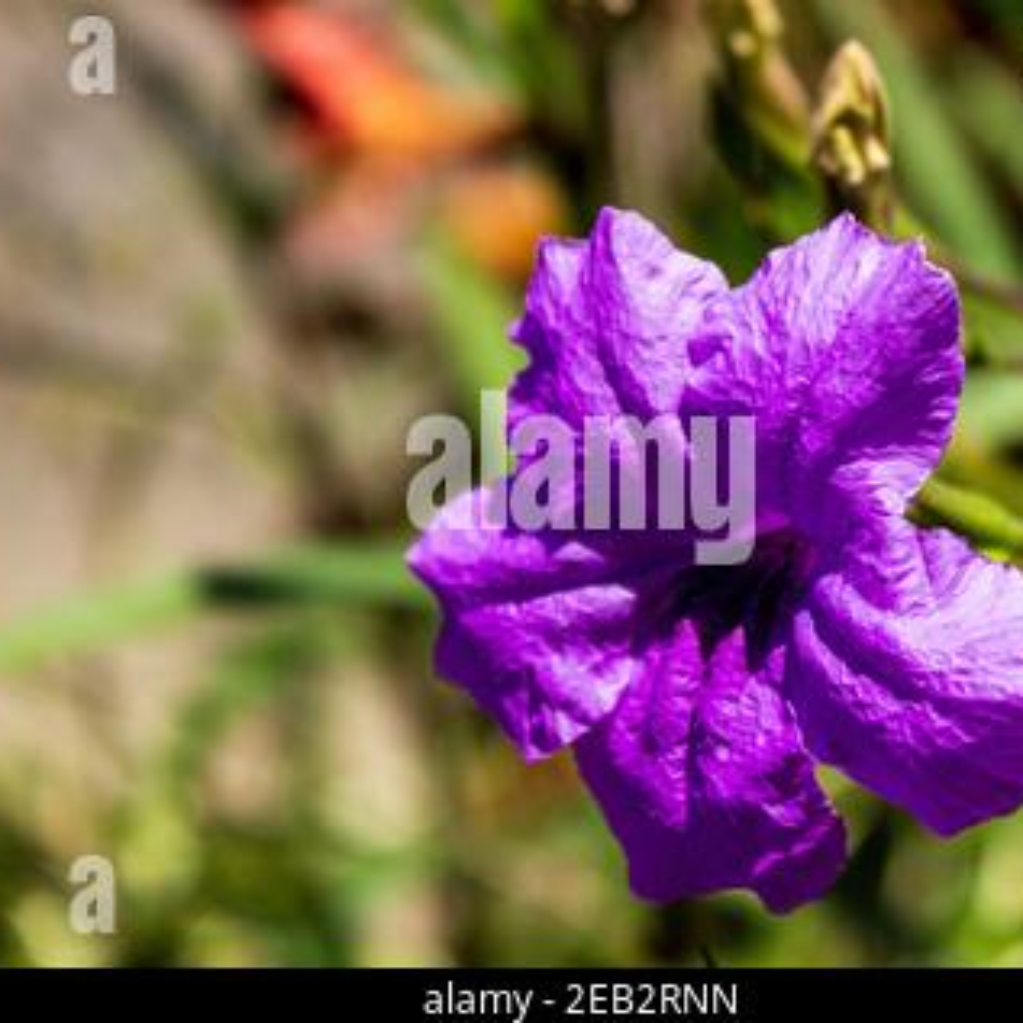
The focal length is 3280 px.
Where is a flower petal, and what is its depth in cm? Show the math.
Location: (837, 372)
Opposite edges: (827, 540), (847, 217)
Size in the image = √((847 − 827)² + (540 − 217)²) = 324 px
True size ≈ 2.3 cm
Depth = focal length × true size / size in the image = 3280 × 2.3 / 324 = 23.3 cm
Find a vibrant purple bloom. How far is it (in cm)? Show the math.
Location: (805, 592)
Opposite edges: (650, 224), (830, 882)
Size in the image = √((830 − 650)² + (882 − 224)²) = 682 px
True size ≈ 5.0 cm
Depth = focal length × true size / size in the image = 3280 × 5.0 / 682 = 24.0 cm
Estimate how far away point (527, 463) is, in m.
0.25
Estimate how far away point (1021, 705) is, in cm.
22.7
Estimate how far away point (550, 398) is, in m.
0.25
